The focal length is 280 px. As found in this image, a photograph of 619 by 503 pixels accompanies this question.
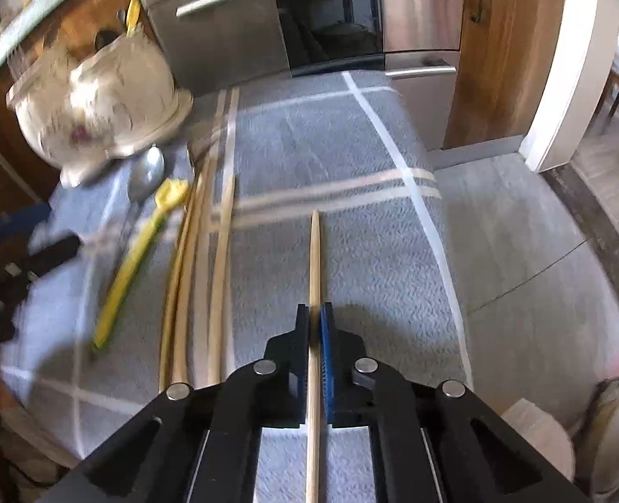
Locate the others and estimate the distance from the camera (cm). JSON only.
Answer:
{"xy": [188, 266], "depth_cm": 15.4}

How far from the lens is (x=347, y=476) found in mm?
90

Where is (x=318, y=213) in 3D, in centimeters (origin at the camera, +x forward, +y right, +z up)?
(16.0, 0.5, 2.2)

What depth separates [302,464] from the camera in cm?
9.6

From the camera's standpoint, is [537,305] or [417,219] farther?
[537,305]

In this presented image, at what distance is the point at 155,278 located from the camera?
157mm

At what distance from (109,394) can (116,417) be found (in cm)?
1.6

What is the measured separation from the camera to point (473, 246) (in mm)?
676

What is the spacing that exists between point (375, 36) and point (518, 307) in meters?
0.73

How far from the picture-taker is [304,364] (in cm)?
8.1

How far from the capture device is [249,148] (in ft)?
0.66

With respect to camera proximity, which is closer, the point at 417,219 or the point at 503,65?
the point at 417,219

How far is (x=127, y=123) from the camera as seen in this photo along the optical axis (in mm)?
183

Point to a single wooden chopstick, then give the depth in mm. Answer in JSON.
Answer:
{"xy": [314, 257], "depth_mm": 144}

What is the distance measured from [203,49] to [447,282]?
489mm

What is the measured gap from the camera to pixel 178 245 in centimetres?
16.3

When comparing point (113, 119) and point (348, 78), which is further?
point (348, 78)

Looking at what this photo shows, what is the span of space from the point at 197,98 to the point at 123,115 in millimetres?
115

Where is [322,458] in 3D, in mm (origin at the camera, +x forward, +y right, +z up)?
(96, 5, -91)
